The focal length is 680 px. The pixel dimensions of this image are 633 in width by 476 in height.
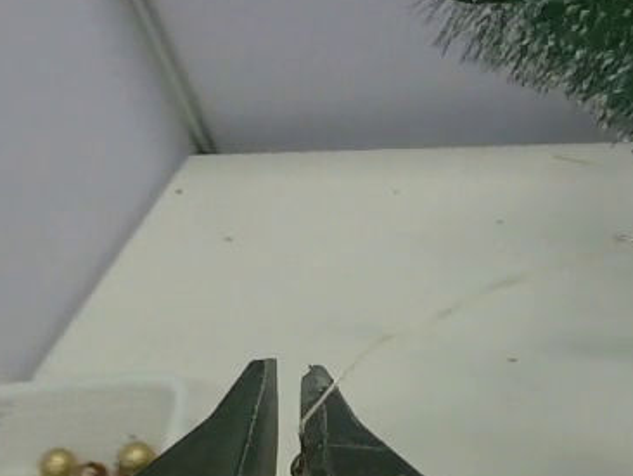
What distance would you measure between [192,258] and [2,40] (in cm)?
35.9

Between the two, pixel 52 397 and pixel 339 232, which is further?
pixel 339 232

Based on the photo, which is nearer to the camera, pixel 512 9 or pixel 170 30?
pixel 512 9

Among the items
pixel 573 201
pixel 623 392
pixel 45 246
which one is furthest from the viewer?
pixel 45 246

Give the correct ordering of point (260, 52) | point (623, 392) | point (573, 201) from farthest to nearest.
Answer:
point (260, 52), point (573, 201), point (623, 392)

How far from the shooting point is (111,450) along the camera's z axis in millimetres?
700

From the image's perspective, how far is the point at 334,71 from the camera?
39.45 inches

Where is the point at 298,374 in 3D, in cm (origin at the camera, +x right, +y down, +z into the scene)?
(-2.0, 15.0, 73.0)

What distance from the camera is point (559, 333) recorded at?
0.680 m

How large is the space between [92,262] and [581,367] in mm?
656

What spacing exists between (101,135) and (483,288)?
0.573 meters

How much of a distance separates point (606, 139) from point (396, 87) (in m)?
0.289

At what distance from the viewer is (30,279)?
2.789ft

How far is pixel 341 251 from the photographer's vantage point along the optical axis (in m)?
0.860

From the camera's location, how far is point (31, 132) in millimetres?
855

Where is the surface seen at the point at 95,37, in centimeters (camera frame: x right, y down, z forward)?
(-31.0, -28.0, 95.5)

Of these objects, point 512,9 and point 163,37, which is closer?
point 512,9

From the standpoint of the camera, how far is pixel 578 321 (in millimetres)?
685

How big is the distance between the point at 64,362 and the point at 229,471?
2.736ft

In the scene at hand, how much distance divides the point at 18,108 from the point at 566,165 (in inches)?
27.05

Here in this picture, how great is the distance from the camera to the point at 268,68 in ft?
3.411

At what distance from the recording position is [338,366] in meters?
0.724

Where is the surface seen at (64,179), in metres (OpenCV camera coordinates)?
(-0.340, -0.079, 0.904)
